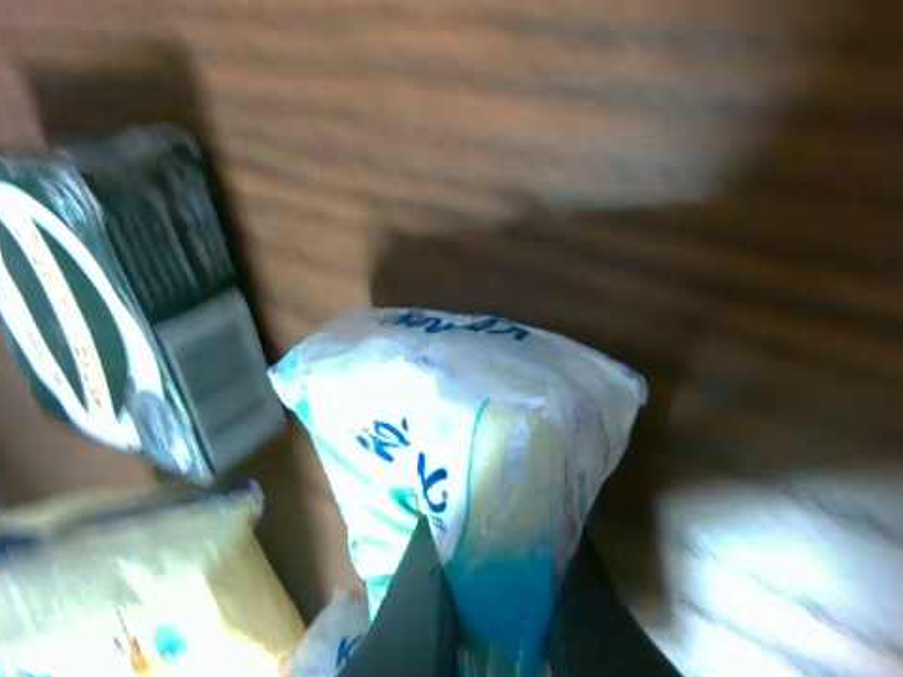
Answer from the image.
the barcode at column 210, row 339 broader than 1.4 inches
no
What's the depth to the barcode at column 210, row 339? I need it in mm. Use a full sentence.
The barcode at column 210, row 339 is at a depth of 116 millimeters.
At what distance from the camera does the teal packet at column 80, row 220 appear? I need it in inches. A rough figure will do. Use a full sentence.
The teal packet at column 80, row 220 appears at a camera distance of 4 inches.
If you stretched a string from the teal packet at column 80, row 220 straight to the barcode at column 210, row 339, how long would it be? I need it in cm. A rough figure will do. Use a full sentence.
Between the teal packet at column 80, row 220 and the barcode at column 210, row 339, the distance is 3 centimeters.
